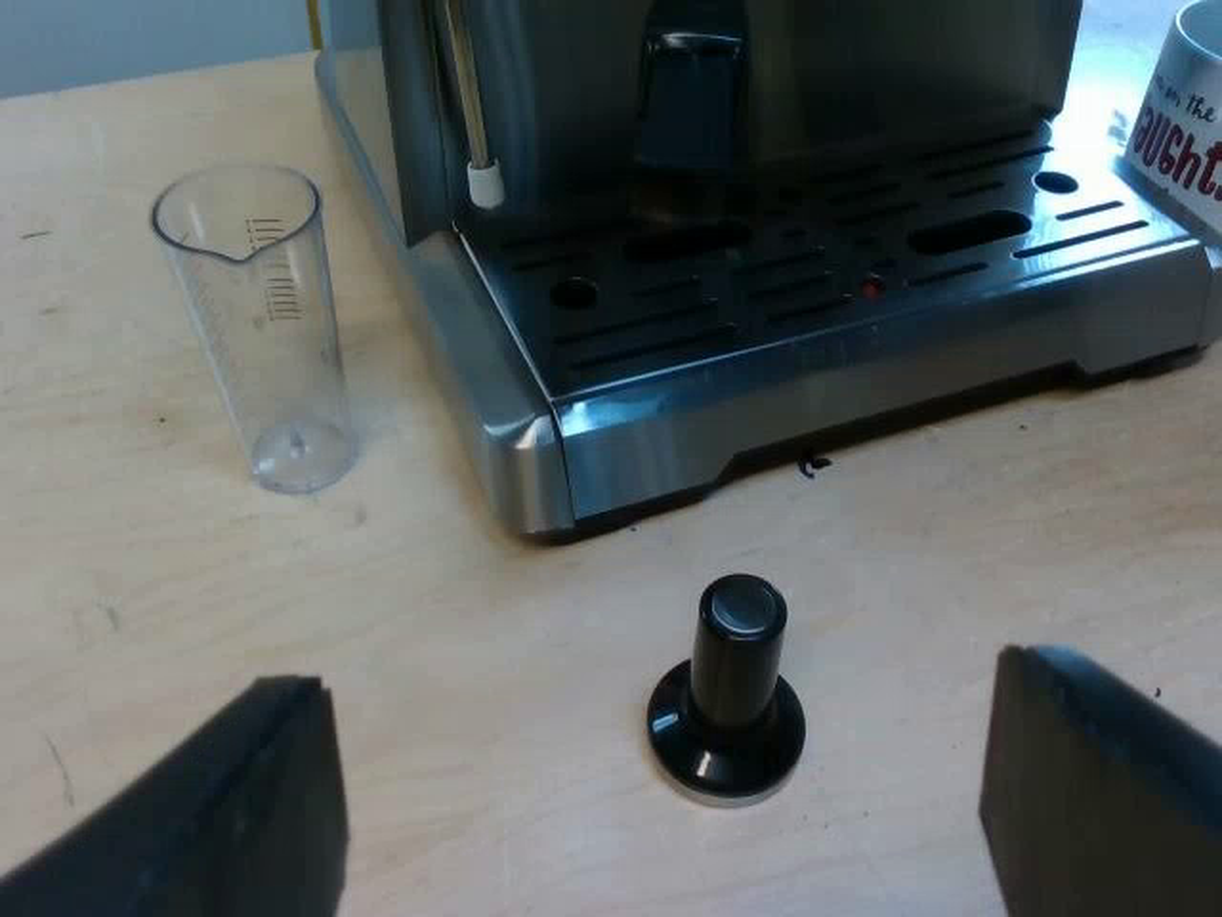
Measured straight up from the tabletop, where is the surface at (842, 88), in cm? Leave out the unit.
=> 8.6
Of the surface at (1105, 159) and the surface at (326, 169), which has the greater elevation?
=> surface at (1105, 159)
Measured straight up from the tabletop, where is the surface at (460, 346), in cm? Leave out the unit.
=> 4.9
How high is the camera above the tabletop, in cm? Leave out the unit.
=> 31.9
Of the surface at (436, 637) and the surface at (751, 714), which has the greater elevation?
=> surface at (751, 714)
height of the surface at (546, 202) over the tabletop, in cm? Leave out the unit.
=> 6.5
